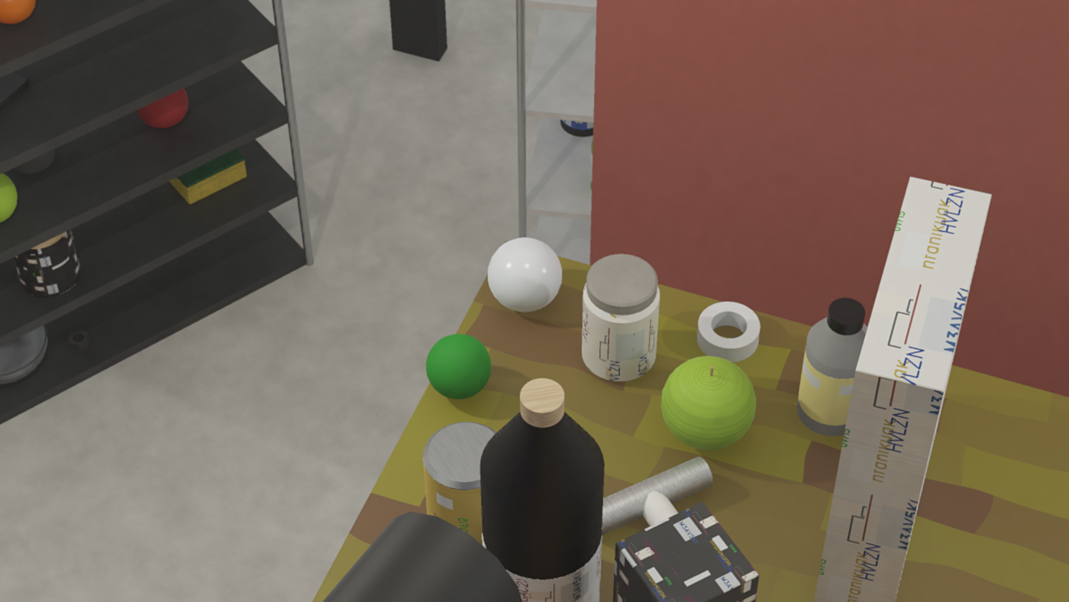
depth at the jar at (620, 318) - 1.7 m.
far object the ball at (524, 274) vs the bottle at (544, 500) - The ball.
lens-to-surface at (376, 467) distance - 2.9 m.
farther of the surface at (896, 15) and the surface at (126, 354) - The surface at (126, 354).
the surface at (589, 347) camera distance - 1.8 m.
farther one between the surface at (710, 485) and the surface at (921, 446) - The surface at (710, 485).
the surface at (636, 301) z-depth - 1.7 m.
